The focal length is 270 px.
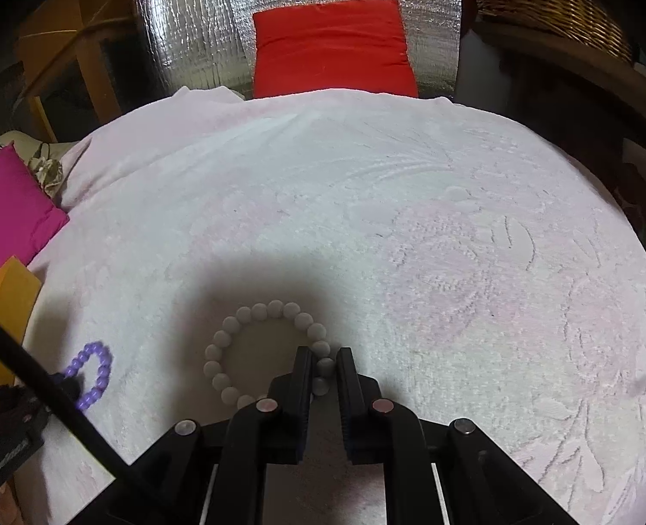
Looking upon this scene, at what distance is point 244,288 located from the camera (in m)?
0.162

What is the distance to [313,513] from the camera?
0.078 meters

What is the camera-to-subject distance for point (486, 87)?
628 millimetres

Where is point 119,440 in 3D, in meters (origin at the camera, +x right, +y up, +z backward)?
(-0.127, -0.105, -0.099)

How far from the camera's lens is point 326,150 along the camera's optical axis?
26.9cm

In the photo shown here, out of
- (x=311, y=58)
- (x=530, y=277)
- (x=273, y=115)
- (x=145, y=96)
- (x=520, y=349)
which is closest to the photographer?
(x=520, y=349)

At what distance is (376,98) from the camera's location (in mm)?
407

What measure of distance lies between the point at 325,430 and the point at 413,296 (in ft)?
0.286

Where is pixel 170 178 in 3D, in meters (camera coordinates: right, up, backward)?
(-0.194, 0.111, -0.289)

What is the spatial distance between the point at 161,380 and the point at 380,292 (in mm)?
142

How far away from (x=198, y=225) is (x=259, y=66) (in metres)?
0.569

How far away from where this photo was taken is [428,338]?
0.424ft

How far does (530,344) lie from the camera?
11.8cm

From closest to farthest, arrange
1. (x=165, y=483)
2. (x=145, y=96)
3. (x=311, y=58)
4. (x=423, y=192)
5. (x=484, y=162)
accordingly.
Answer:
(x=165, y=483) → (x=423, y=192) → (x=484, y=162) → (x=311, y=58) → (x=145, y=96)

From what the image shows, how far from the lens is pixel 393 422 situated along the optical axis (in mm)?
66

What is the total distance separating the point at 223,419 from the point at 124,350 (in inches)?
3.83

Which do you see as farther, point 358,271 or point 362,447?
point 358,271

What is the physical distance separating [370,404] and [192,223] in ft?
0.671

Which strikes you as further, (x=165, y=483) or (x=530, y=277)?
(x=530, y=277)

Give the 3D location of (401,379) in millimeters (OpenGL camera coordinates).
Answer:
(39, -56, -117)

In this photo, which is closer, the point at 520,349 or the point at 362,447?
the point at 362,447

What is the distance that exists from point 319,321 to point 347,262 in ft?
0.142

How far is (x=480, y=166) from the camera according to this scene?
9.55 inches
